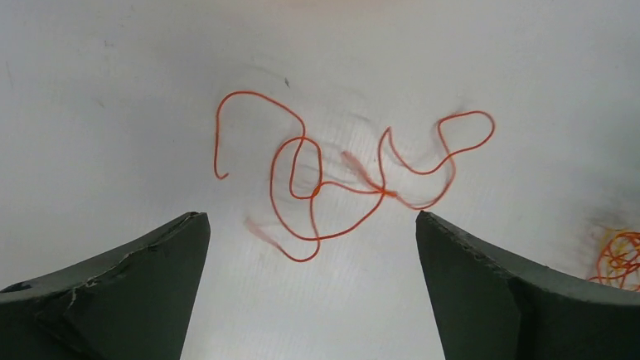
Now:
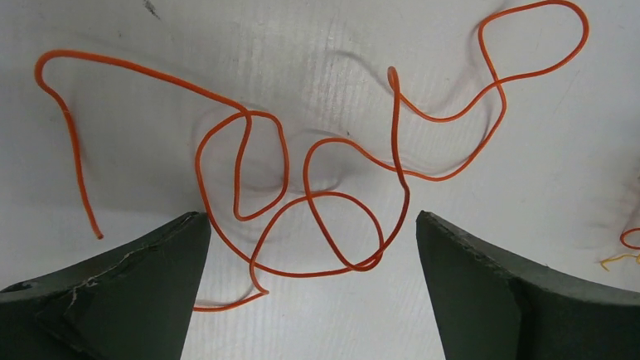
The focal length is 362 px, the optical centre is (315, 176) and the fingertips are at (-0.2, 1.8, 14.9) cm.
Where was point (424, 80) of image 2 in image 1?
[407, 144]
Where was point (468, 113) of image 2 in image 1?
[433, 173]
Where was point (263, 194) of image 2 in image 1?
[307, 186]
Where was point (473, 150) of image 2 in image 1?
[436, 197]
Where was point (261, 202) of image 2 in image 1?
[306, 191]
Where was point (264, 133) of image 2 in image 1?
[310, 151]
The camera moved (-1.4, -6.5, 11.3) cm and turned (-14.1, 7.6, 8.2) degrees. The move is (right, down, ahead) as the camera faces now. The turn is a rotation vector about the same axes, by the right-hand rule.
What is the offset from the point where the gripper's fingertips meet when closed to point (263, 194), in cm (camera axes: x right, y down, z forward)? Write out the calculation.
In image 1: (307, 186)
Lens distortion: small
Corrected for the turn = (307, 186) rotated by (14.1, -7.6, -8.2) degrees = (253, 100)
Parallax in y = 100 - 194 = -94 px
Pixels from centre = 100 - 176 = -76 px
Depth = (focal length * move down - pixels from centre * move ahead) / parallax = (362 * (-6.5) - (-76) * 11.3) / (-94) = (-2353 - (-858.8)) / (-94) = -1494.2 / (-94) = 15.9 cm
Right of the camera = (x - centre x) * depth / focal length = (263 - 315) * 15.9 / 362 = -2.3 cm
Down from the camera = (y - centre y) * depth / focal length = (194 - 176) * 15.9 / 362 = 0.8 cm
From the fingertips = (right, down, depth) - fingertips = (-2.3, 0.8, 15.9) - (-0.2, 1.8, 14.9) = (-2.1, -1.0, 1.0) cm
If I closed now, would that point be between the fingertips? maybe
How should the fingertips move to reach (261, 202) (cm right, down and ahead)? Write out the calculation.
In image 1: (306, 191)
Lens distortion: small
Corrected for the turn = (306, 191) rotated by (14.1, -7.6, -8.2) degrees = (253, 105)
Parallax in y = 105 - 202 = -97 px
Pixels from centre = 105 - 176 = -71 px
Depth = (focal length * move down - pixels from centre * move ahead) / parallax = (362 * (-6.5) - (-71) * 11.3) / (-97) = (-2353 - (-802.3)) / (-97) = -1550.7 / (-97) = 16.0 cm
Right of the camera = (x - centre x) * depth / focal length = (261 - 315) * 16.0 / 362 = -2.4 cm
Down from the camera = (y - centre y) * depth / focal length = (202 - 176) * 16.0 / 362 = 1.1 cm
From the fingertips = (right, down, depth) - fingertips = (-2.4, 1.1, 16.0) - (-0.2, 1.8, 14.9) = (-2.2, -0.7, 1.1) cm
If I closed now, would that point be between the fingertips? maybe
